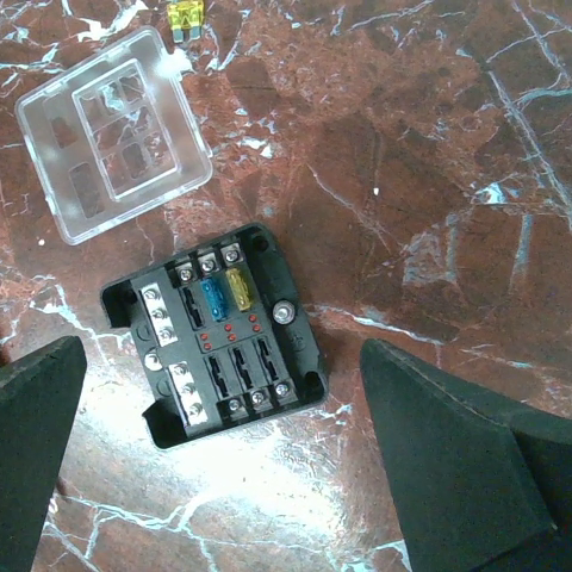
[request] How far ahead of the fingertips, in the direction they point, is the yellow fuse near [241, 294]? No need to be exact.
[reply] About 2 in
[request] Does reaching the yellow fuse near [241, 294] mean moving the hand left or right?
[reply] Right
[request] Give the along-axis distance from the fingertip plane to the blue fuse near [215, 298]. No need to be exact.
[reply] About 2 in
